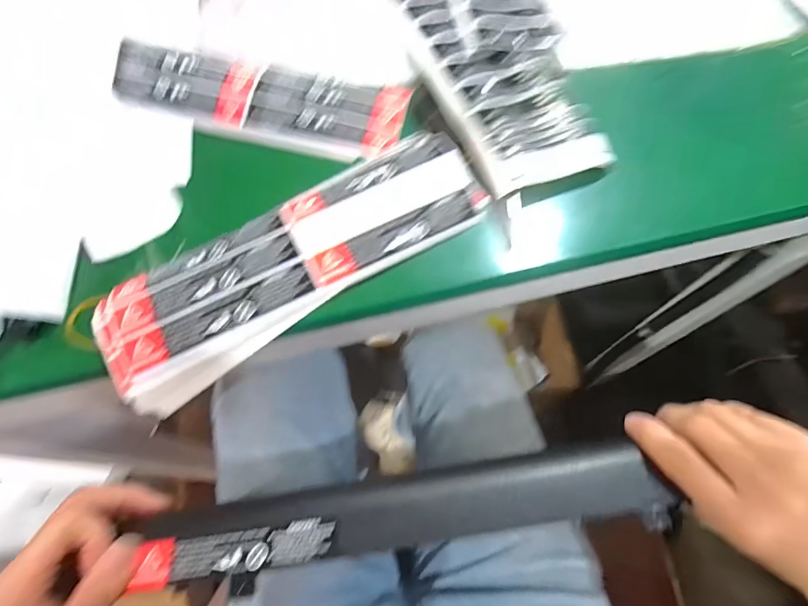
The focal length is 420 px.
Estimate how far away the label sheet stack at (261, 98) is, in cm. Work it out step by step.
Edge pixels: (113, 76), (404, 125)
Real size ~ 23.6 cm
Apparent size = sqrt((404 - 113)**2 + (125 - 76)**2) = 295 px
Distance = focal length * real size / apparent size = 420 * 23.6 / 295 = 33.6 cm
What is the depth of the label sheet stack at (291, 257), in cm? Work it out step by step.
Edge pixels: (108, 375), (461, 155)
Real size ~ 27.2 cm
Apparent size = sqrt((461 - 108)**2 + (375 - 155)**2) = 416 px
Distance = focal length * real size / apparent size = 420 * 27.2 / 416 = 27.5 cm
